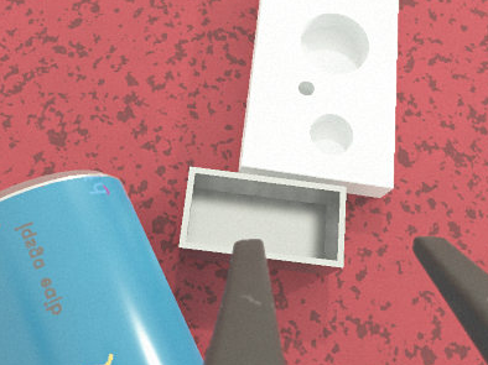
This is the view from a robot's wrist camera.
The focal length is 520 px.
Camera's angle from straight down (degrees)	19
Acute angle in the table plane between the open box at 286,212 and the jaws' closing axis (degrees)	7
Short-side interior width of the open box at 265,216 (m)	0.03
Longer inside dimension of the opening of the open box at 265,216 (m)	0.06
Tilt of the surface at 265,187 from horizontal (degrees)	89
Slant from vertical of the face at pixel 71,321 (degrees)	82
